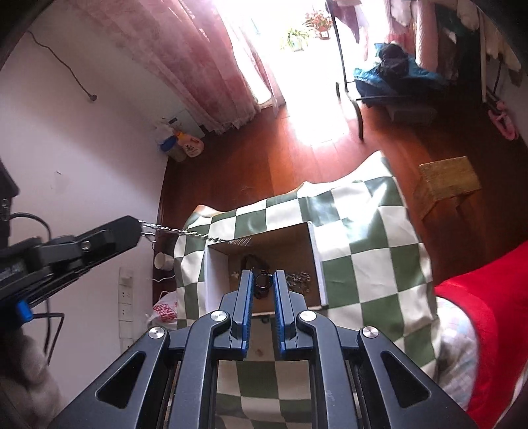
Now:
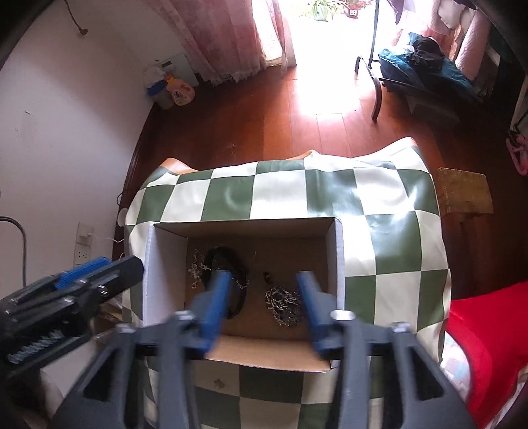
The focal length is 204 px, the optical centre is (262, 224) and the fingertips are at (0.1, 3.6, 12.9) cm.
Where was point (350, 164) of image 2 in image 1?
[329, 187]
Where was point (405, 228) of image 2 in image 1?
[371, 220]
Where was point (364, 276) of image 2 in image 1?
[343, 257]
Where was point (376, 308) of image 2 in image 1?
[356, 277]
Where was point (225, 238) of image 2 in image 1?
[252, 249]
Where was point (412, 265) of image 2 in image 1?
[379, 244]
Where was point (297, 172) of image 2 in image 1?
[293, 201]
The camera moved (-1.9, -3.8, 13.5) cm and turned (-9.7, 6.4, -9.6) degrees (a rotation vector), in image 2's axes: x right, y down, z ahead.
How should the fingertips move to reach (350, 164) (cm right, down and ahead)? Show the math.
Same point in image 1: (329, 187)
Lens distortion: too large to triangulate
Depth ≈ 27.7 cm
Right of the camera ≈ 13.3 cm
Down from the camera ≈ -8.9 cm
From the fingertips = (right, down, depth) − fingertips = (13.3, -8.9, 27.7) − (0.1, 3.6, 12.9) = (13.2, -12.5, 14.8) cm
Between the fingers? no
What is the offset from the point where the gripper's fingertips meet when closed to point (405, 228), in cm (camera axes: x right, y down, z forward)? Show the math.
Same point in image 1: (371, 220)
Lens distortion: too large to triangulate
Depth ≈ 20.9 cm
Right of the camera ≈ 17.9 cm
Down from the camera ≈ 0.5 cm
From the fingertips = (right, down, depth) − fingertips = (17.9, 0.5, 20.9) − (0.1, 3.6, 12.9) = (17.8, -3.1, 8.0) cm
Between the fingers? no
